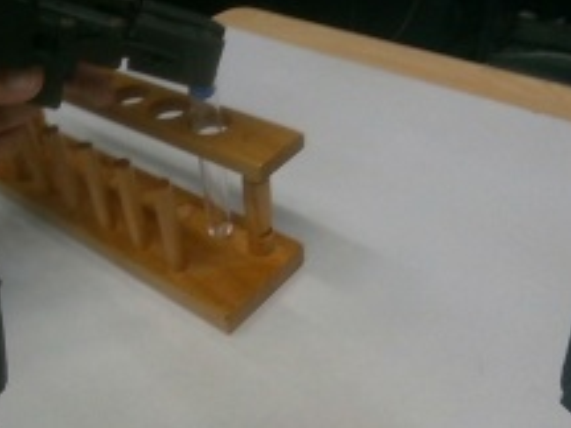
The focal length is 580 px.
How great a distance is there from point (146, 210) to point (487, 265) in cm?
20.0

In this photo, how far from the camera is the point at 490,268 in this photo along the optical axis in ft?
1.077

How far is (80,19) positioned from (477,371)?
234 millimetres

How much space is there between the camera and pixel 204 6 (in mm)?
1617

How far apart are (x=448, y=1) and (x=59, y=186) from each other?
147.5 centimetres

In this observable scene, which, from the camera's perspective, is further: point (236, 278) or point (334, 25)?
point (334, 25)

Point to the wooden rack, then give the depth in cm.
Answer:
(194, 260), 31.4 cm

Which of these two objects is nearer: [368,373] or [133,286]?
[368,373]

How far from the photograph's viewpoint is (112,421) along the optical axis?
0.251m

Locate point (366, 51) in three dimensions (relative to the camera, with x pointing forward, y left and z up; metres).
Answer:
(0.609, -0.080, 0.165)

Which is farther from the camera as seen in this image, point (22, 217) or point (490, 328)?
point (22, 217)

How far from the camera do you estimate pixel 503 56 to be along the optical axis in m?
1.941

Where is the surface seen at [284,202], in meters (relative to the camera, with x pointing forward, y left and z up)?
(0.379, 0.002, 0.007)

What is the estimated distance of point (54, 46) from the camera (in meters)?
0.224

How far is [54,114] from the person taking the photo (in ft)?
1.567

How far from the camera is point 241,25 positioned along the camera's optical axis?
0.680 meters

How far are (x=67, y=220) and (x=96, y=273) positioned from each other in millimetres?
42

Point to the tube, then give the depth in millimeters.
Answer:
(212, 188), 314 millimeters

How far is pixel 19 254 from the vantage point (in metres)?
0.342
